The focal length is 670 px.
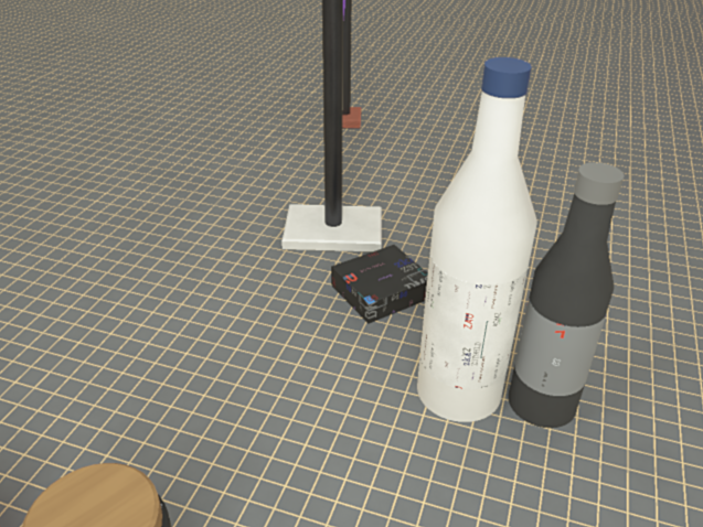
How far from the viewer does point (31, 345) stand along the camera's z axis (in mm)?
654

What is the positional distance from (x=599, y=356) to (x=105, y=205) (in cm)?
61.9

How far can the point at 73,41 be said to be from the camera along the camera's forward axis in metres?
1.393

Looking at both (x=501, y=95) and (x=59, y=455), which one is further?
(x=59, y=455)

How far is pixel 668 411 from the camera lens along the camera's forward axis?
59.6 cm

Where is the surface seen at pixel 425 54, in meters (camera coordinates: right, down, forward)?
(0.148, -0.420, 1.354)

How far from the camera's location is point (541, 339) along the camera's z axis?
531 millimetres

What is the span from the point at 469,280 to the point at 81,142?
74.0 centimetres

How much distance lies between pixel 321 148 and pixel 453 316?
54.5 centimetres

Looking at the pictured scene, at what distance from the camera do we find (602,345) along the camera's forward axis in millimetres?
664

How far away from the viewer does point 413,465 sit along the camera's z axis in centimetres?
54.6

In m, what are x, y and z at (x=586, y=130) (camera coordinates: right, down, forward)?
(0.373, -0.211, 1.070)

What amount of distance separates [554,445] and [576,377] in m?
0.064

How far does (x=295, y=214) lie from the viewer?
82.7cm

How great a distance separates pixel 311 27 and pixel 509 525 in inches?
48.84

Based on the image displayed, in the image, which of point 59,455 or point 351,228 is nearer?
point 59,455

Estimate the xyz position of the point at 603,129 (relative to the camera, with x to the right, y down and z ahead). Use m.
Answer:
(0.401, -0.214, 1.074)

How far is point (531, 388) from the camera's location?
563mm

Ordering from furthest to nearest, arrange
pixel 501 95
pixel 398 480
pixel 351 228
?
pixel 351 228, pixel 398 480, pixel 501 95

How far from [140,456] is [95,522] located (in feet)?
0.686

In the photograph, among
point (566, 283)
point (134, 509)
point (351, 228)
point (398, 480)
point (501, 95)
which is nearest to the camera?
point (134, 509)

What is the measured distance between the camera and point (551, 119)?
110.3 cm

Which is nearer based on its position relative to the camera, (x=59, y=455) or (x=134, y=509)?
(x=134, y=509)
